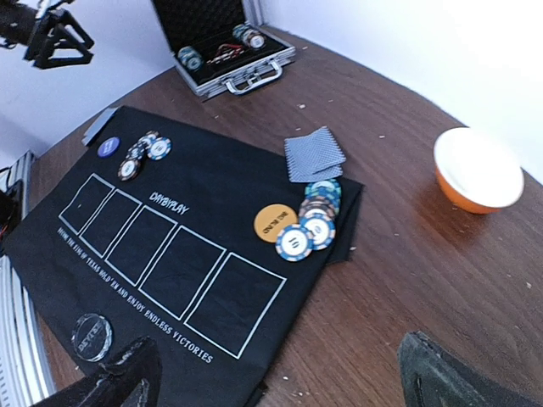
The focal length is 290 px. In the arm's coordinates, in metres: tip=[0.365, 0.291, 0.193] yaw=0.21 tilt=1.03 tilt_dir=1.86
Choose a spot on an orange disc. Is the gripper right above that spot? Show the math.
Orange disc: at (276, 216)
Where the gripper would land: (305, 369)
Offset right in the picture ~ -0.025 m
Offset up in the picture ~ 0.168 m
Picture right, in the arm's axes = (cos(yaw), sin(yaw)) = (cos(0.21), sin(0.21)) = (0.978, 0.208)
Picture up, in the arm's axes = (-sin(yaw), cos(yaw)) = (-0.208, 0.978)
Move = offset right * picture right + offset up * picture up = -0.025 * (0.978, 0.208) + 0.168 * (-0.208, 0.978) = (-0.059, 0.159) m
New position = tip + move = (0.365, 0.291) + (-0.059, 0.159) = (0.306, 0.450) m
Length of the move = sqrt((-0.059)**2 + 0.159**2) = 0.170 m
Lined up (within 0.02 m)? 0.170 >= 0.02, so no
